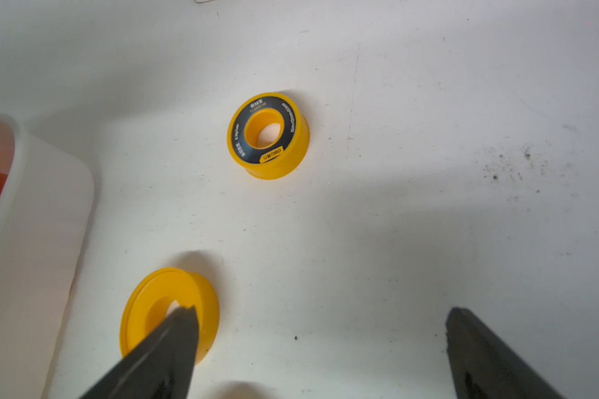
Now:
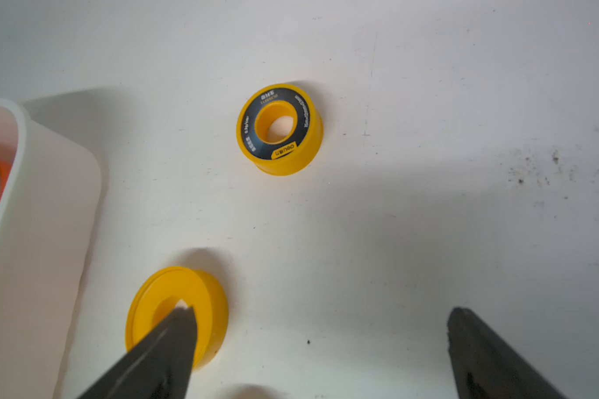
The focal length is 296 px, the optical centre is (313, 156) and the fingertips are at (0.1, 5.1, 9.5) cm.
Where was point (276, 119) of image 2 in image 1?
[265, 126]
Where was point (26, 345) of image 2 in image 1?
[18, 347]
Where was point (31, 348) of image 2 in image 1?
[23, 351]
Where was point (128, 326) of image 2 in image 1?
[123, 328]
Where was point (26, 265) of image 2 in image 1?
[20, 271]
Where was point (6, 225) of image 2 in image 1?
[1, 235]
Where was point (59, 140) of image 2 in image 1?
[56, 152]
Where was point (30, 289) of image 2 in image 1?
[23, 294]
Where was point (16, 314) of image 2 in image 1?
[9, 318]
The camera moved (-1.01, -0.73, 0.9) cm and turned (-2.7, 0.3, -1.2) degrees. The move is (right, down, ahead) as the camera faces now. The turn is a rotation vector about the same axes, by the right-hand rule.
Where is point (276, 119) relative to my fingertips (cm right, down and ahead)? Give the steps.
Same point in image 1: (265, 126)
Lens distortion: small
Without the rotation = (265, 126) rotated by (2.7, -0.3, 1.2) degrees = (264, 111)
Shift in x = 264 - 276 = -12 px
Pixels from centre = 264 - 313 = -49 px
Depth = (focal length × move right - pixels from centre × move ahead) / shift = (296 × (-1.01) - (-49) × 0.9) / (-12) = (-298.96 - (-44.1)) / (-12) = -254.86 / (-12) = 21.2 cm
Right of the camera ≈ -2.7 cm
Down from the camera ≈ -2.5 cm
Offset = (right, down, depth) - fingertips = (-2.7, -2.5, 21.2) - (0.1, 5.1, 9.5) = (-2.8, -7.6, 11.7) cm
Would closing now pinch that exact spot? no
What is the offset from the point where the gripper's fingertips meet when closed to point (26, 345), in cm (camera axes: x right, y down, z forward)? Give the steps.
Same point in image 1: (18, 347)
Lens distortion: small
Without the rotation = (18, 347) rotated by (2.7, -0.3, 1.2) degrees = (20, 323)
Shift in y = 323 - 345 = -22 px
Pixels from centre = 323 - 156 = 167 px
Depth = (focal length × move down - pixels from centre × move ahead) / shift = (296 × (-0.73) - 167 × 0.9) / (-22) = (-216.08 - 150.3) / (-22) = -366.38 / (-22) = 16.7 cm
Right of the camera ≈ -16.3 cm
Down from the camera ≈ 10.1 cm
Offset = (right, down, depth) - fingertips = (-16.3, 10.1, 16.7) - (0.1, 5.1, 9.5) = (-16.4, 5.0, 7.2) cm
Would closing now pinch that exact spot? no
